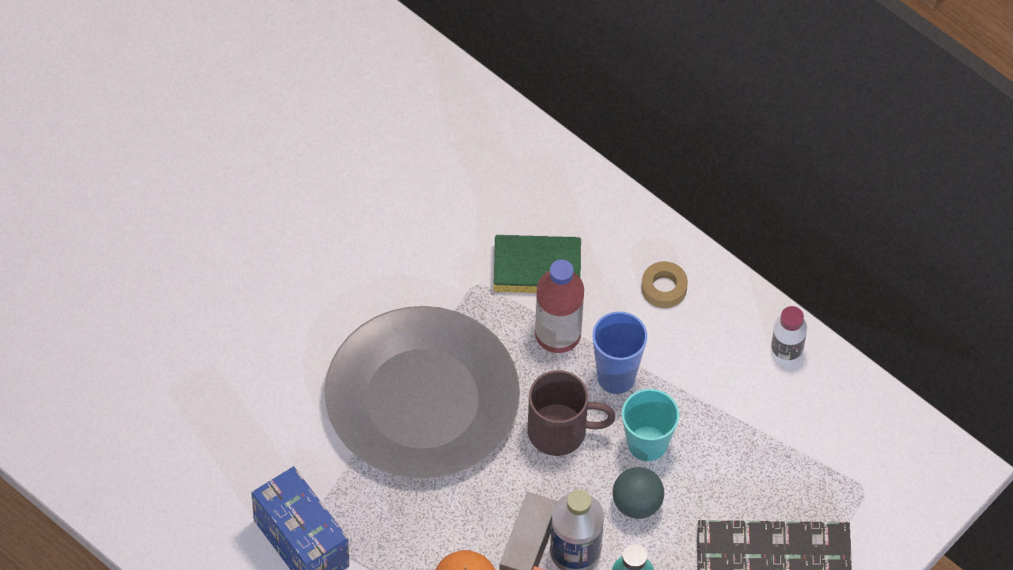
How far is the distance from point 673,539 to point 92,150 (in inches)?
37.97

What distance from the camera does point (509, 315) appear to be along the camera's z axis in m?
5.45

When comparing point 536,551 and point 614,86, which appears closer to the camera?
point 536,551

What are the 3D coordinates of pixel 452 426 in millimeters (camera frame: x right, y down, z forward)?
(-71, 184, 5366)

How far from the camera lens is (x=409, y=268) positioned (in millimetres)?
5487

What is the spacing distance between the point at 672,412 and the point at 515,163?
0.46 meters

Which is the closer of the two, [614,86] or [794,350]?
[794,350]

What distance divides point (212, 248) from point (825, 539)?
0.91 meters

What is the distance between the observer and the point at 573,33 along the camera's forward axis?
576.3cm

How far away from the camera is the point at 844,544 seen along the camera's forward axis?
525.6 cm

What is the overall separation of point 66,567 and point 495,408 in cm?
96.0

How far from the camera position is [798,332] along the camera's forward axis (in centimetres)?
536.2

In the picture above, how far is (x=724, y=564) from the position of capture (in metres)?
5.24

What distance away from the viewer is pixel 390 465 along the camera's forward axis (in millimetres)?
5320

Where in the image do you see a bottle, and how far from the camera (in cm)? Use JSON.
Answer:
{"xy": [559, 308], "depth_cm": 532.2}

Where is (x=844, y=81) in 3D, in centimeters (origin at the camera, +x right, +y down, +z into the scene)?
(43.6, -26.1, 531.4)

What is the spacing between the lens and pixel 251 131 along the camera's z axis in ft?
18.33
